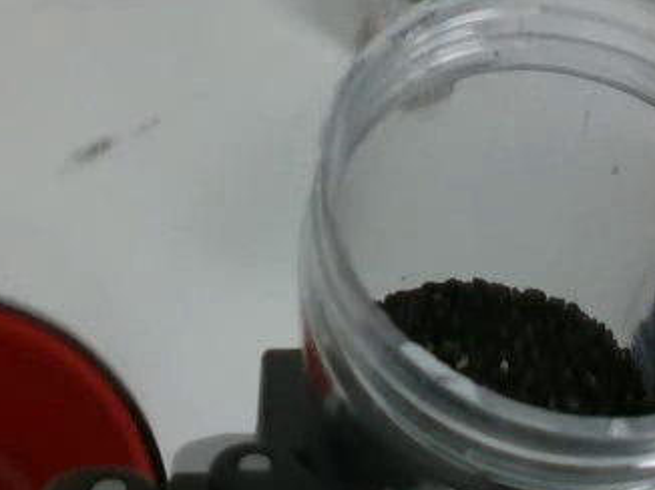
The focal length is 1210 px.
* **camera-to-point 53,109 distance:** 19.1in
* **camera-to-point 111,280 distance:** 18.3in
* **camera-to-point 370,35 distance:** 20.2in
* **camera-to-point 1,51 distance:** 19.2in
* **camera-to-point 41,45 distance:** 19.4in
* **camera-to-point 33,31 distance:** 19.5in
